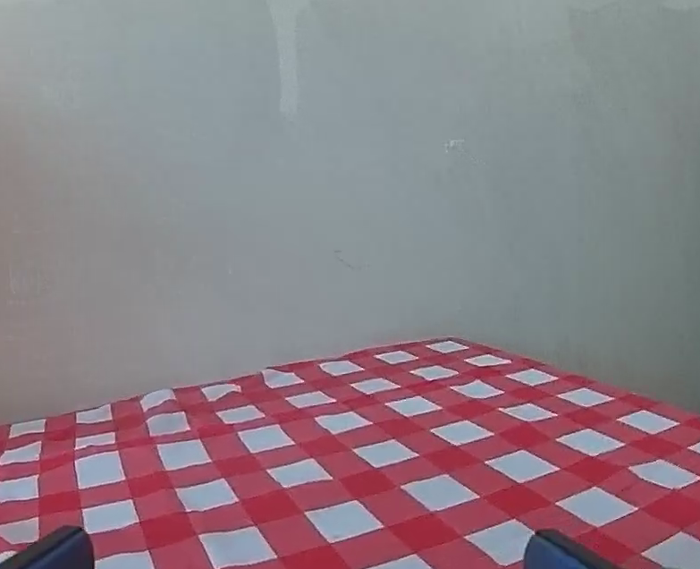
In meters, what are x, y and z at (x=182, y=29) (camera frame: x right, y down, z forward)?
(-0.140, -0.225, 0.536)

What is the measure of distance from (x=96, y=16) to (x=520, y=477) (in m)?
0.479

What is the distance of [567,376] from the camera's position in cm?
50.3

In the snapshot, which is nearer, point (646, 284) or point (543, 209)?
point (543, 209)

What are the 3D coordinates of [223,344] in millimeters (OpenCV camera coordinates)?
(-111, 52, 572)

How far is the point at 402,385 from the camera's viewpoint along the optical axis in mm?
514

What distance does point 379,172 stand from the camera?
2.050 ft

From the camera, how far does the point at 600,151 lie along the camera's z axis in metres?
0.742

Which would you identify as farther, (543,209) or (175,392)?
(543,209)

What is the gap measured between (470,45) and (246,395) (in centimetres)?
42.2

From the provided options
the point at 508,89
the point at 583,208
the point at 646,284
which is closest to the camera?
the point at 508,89

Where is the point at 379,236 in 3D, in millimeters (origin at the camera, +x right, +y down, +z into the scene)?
(28, -45, 629)

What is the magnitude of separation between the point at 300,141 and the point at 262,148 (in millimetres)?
36

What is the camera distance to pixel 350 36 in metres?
0.601

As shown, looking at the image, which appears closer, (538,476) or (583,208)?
(538,476)

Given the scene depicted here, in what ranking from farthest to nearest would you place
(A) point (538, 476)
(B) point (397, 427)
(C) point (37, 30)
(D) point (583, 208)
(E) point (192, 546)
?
(D) point (583, 208), (C) point (37, 30), (B) point (397, 427), (A) point (538, 476), (E) point (192, 546)

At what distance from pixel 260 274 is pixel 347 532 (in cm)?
32.3

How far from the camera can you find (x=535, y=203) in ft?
2.312

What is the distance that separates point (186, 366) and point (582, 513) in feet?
1.223

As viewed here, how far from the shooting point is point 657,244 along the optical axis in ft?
2.615

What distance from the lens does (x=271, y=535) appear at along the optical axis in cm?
29.7

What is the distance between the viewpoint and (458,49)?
0.650 m
